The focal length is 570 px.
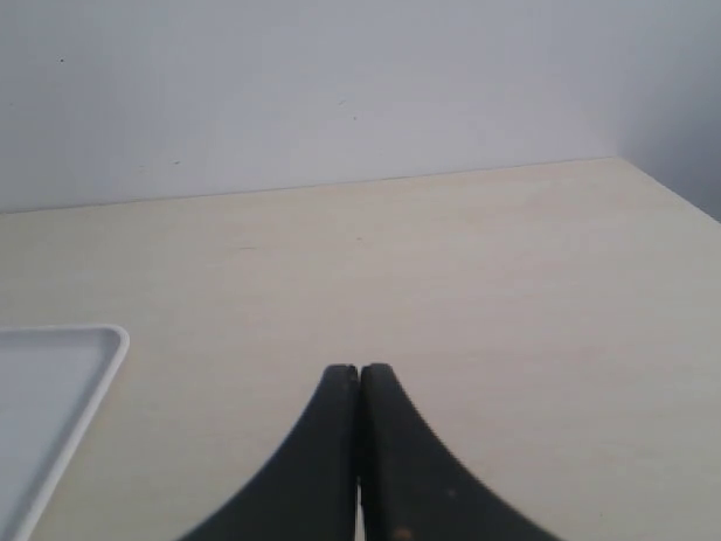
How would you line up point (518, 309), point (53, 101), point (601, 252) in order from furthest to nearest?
point (53, 101)
point (601, 252)
point (518, 309)

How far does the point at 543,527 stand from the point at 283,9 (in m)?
0.512

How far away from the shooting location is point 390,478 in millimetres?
78

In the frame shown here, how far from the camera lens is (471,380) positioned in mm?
397

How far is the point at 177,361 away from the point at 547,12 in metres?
0.513

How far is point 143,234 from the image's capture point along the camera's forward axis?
608 millimetres

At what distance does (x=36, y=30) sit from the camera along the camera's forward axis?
22.17 inches

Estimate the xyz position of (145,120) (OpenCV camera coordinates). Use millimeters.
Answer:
(-237, -165, 629)

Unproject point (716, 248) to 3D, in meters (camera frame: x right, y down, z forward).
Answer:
(0.324, -0.021, 0.533)

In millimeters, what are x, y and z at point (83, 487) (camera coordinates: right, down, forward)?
(-159, 125, 338)

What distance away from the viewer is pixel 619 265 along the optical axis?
1.687ft

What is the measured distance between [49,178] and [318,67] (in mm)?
331

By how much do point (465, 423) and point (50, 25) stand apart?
0.538 metres

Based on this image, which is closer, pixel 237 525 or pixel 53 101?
pixel 237 525

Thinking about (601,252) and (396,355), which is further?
(601,252)

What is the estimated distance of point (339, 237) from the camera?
22.94 inches

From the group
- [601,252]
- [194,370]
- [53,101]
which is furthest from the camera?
[53,101]

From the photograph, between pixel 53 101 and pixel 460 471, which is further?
pixel 53 101

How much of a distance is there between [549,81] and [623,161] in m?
0.151

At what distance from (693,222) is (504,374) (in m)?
0.313

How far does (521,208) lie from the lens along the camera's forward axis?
2.036 feet

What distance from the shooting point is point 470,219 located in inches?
23.79

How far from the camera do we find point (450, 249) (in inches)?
21.71
